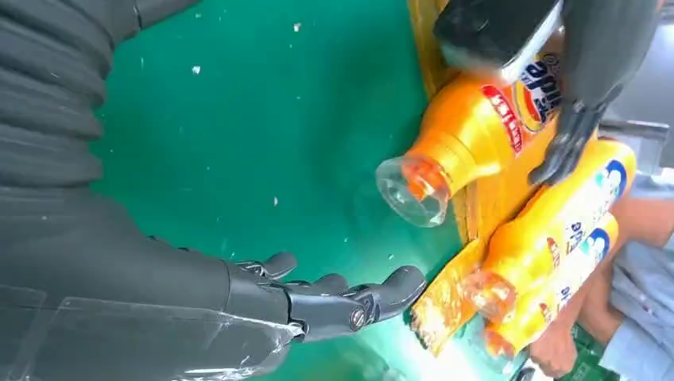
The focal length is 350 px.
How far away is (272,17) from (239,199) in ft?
0.376

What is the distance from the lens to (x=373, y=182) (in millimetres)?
299

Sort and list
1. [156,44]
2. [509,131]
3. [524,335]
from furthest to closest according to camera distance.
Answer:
[524,335] → [509,131] → [156,44]

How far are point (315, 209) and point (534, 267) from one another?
284mm

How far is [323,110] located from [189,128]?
0.092 meters

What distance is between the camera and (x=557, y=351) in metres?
0.610

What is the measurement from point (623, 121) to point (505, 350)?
891 mm

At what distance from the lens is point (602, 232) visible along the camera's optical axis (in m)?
0.504

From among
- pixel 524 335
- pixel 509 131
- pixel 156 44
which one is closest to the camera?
pixel 156 44

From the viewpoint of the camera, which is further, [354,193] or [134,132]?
[354,193]

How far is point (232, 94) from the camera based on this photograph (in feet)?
0.668

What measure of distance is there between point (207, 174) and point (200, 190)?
1.1cm

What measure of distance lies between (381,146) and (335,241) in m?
0.089

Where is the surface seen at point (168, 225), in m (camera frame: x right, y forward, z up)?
(-0.101, 0.204, -0.020)

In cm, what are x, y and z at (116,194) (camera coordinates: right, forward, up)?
(-11.8, 18.3, -0.1)

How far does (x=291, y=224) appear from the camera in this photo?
259mm

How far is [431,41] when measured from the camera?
0.288 metres

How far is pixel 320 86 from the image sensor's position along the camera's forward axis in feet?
0.781

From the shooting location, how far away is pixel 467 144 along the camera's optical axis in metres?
0.240

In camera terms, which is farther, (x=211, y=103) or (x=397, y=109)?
(x=397, y=109)

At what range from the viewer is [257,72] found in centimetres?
20.9

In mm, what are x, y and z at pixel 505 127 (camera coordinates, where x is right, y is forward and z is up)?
(118, 242, 46)
